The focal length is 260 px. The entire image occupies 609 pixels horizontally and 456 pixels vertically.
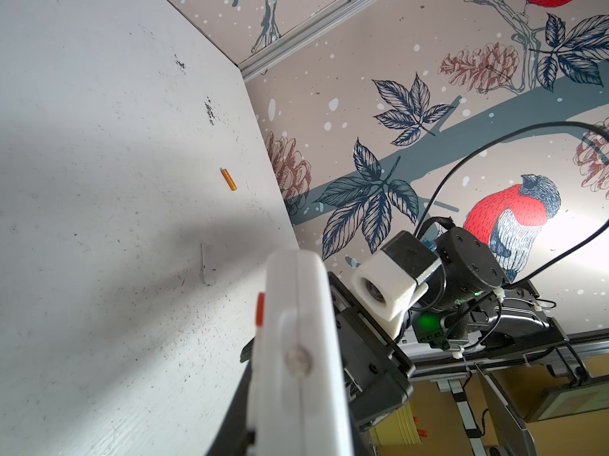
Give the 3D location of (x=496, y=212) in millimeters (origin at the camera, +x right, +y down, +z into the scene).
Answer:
(492, -37, 704)

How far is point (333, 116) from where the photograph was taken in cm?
78.5

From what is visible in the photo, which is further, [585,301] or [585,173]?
[585,301]

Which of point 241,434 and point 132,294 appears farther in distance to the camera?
point 132,294

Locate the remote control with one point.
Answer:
[302,335]

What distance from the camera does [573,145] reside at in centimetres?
64.5

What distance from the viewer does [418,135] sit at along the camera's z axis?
0.730 metres

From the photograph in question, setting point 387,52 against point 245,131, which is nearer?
point 245,131

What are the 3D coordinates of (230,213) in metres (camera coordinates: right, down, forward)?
(-0.140, -0.026, 0.474)

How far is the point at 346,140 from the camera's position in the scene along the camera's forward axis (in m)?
0.782

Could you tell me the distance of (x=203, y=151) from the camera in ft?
1.482

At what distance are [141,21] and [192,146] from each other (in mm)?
199

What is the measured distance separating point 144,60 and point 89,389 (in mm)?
408

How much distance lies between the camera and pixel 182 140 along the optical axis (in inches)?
15.78

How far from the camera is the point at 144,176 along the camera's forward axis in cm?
30.5

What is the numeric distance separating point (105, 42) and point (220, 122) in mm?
251

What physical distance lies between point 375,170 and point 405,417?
0.660 meters

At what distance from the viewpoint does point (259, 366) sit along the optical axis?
0.061 metres
